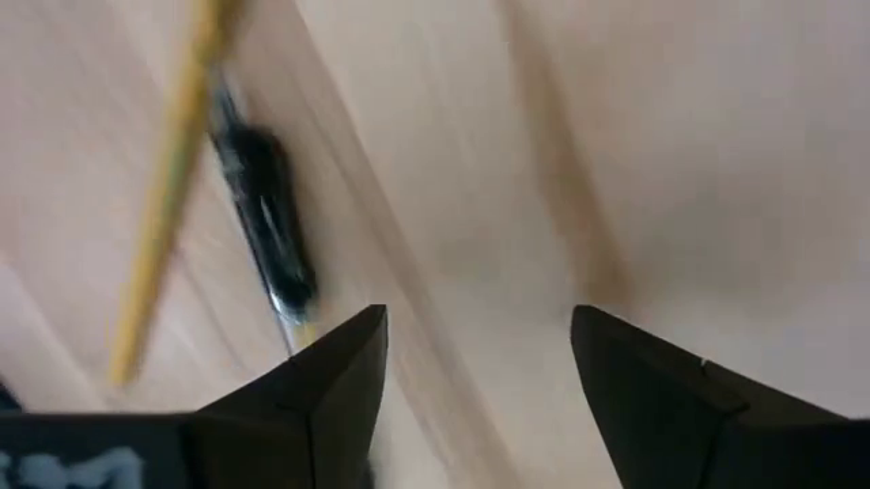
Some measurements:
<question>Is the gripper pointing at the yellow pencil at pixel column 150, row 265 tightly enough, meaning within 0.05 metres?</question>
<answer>No</answer>
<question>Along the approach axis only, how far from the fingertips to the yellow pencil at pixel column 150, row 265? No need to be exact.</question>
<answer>Still 1 inch.</answer>
